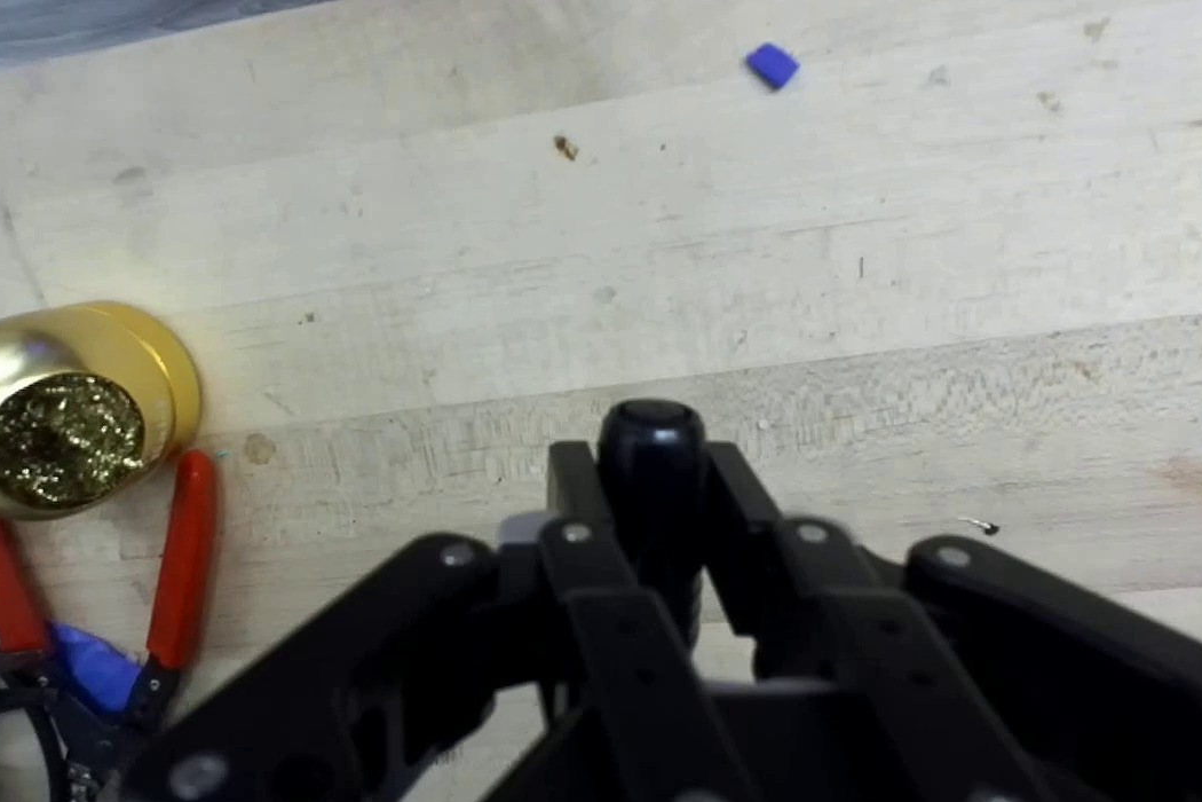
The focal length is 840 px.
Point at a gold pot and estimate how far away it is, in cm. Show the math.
Position in the image: (61, 396)
Edges: (13, 316), (103, 498)
Apparent size = √((103 - 13)² + (498 - 316)²) = 203 px
Physical size ≈ 6.2 cm
Distance = focal length × physical size / apparent size = 840 × 6.2 / 203 = 25.7 cm
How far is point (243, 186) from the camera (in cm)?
28.4
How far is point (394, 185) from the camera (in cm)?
27.7
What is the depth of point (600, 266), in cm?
27.6
